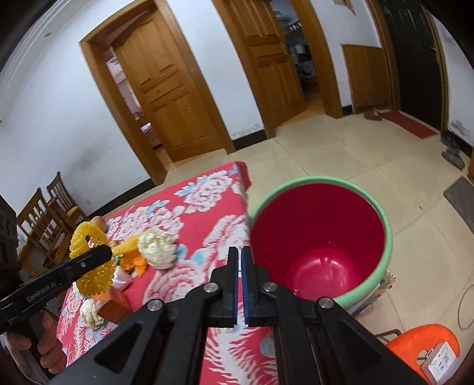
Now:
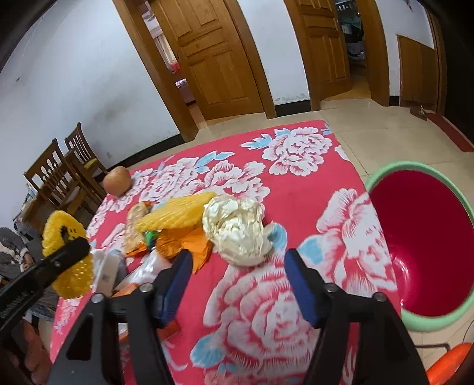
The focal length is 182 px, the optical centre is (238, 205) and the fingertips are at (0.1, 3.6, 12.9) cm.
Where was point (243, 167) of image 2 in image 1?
[172, 210]
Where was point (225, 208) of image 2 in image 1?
[147, 238]
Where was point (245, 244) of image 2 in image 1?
[156, 255]
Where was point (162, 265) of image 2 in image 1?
[122, 274]
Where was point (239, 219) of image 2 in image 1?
[155, 243]
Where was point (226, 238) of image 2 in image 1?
[146, 253]
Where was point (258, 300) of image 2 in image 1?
[168, 287]
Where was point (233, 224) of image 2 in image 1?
[151, 245]
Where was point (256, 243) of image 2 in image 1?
[163, 255]
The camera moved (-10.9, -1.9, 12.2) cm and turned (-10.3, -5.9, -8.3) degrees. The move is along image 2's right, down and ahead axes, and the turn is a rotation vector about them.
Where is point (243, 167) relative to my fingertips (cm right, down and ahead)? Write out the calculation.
Same point in image 1: (172, 210)
Lens distortion: too large to triangulate
Estimated depth ~ 27.2 cm
Right of the camera ~ 0.8 cm
Down from the camera ~ -5.9 cm
From the fingertips = (right, down, depth) - fingertips = (0.8, -5.9, 27.2) - (0.1, 3.6, 12.9) = (0.7, -9.5, 14.3) cm
Would the fingertips close on that exact spot? no
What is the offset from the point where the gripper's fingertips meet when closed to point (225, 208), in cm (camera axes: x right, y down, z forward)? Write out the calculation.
Same point in image 1: (147, 238)
Lens distortion: too large to triangulate
Estimated depth ~ 15.8 cm
Right of the camera = (x - centre x) * depth / focal length = (225 - 238) * 15.8 / 182 = -1.1 cm
Down from the camera = (y - centre y) * depth / focal length = (208 - 205) * 15.8 / 182 = 0.3 cm
From the fingertips = (right, down, depth) - fingertips = (-1.1, 0.3, 15.8) - (0.1, 3.6, 12.9) = (-1.2, -3.3, 2.9) cm
Would the fingertips close on that exact spot? no
